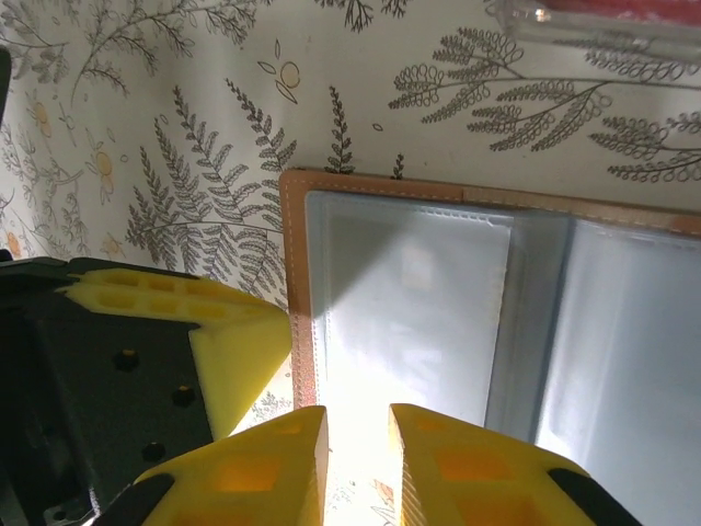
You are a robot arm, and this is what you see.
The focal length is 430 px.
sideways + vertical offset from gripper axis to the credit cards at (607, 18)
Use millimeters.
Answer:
48 right, 80 up
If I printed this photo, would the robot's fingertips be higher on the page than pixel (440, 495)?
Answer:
Yes.
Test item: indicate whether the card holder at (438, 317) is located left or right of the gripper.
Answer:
right
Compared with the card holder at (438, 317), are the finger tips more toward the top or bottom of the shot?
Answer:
Bottom.
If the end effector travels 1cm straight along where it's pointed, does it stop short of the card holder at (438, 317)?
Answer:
Yes.
